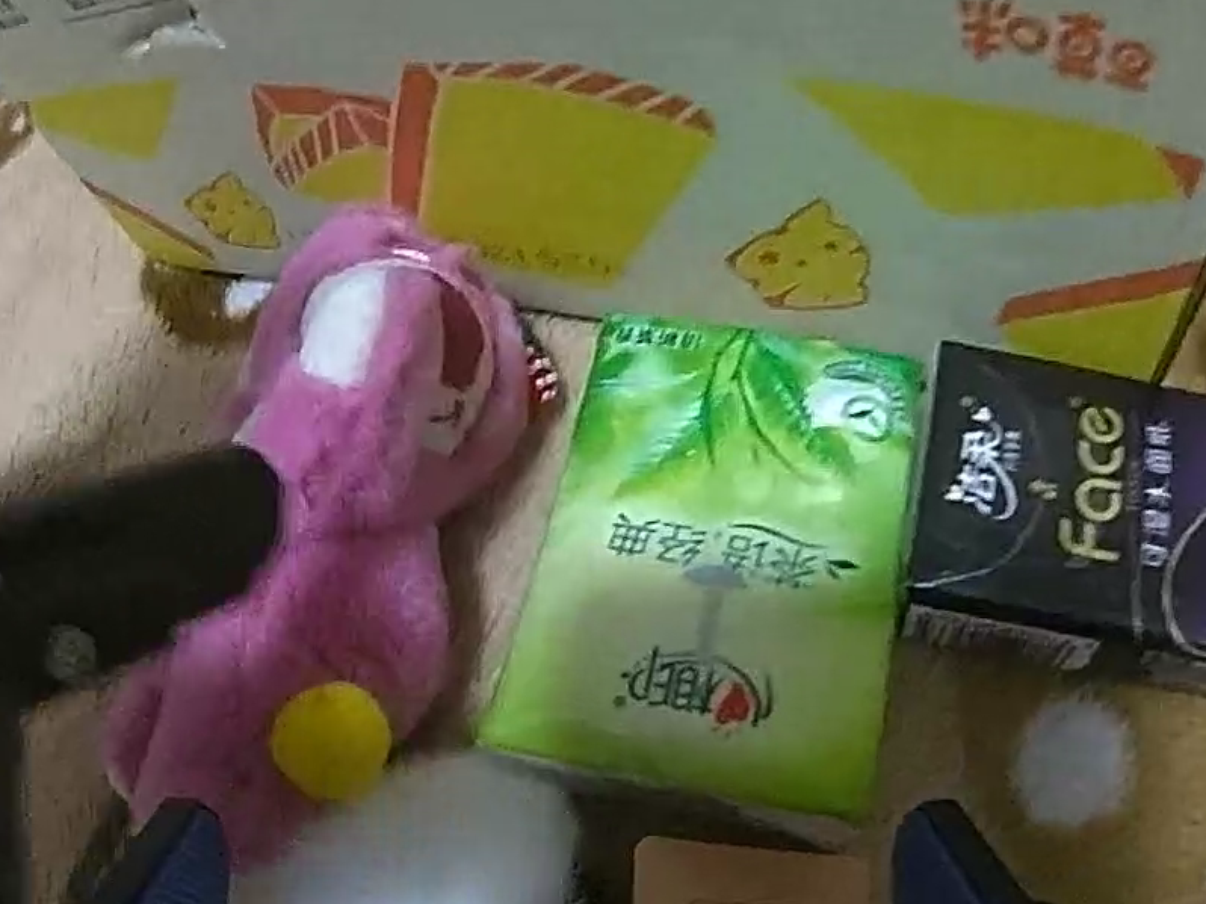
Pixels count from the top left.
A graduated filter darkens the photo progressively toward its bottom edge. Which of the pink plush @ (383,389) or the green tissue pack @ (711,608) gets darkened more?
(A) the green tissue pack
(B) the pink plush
(A) the green tissue pack
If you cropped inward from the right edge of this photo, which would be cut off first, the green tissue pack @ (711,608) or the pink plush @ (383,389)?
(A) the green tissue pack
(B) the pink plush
(A) the green tissue pack
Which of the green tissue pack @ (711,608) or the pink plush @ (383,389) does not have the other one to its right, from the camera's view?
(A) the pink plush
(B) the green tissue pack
(B) the green tissue pack
